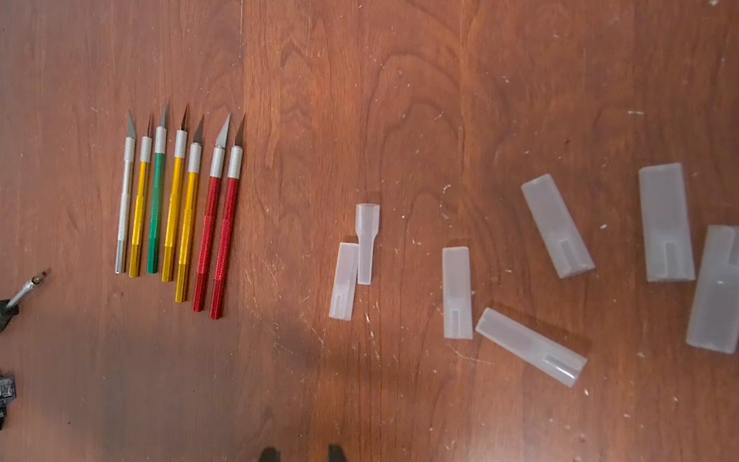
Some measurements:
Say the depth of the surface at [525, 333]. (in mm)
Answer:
171 millimetres.
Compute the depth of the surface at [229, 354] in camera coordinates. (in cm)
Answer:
24.1 centimetres.
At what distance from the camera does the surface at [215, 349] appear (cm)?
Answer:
24.6 centimetres.
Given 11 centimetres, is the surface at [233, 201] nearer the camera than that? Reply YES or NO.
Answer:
NO.
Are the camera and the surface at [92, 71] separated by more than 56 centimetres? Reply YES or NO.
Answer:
NO.
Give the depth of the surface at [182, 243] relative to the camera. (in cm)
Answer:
26.1 centimetres.
